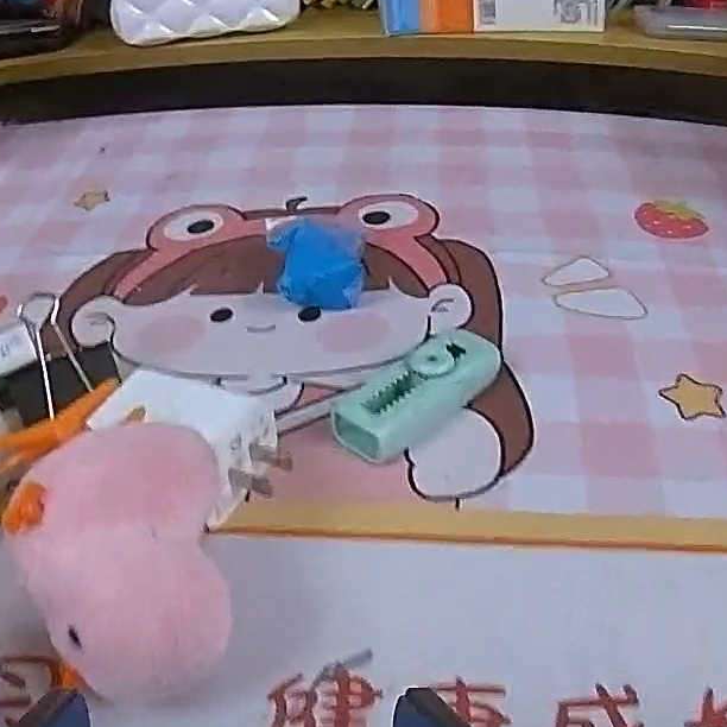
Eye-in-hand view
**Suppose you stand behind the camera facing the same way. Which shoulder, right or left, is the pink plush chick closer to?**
Left

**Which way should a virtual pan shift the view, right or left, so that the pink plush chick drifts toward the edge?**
Right

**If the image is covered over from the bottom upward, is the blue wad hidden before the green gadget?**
No

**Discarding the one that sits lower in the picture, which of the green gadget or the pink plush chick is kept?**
The green gadget

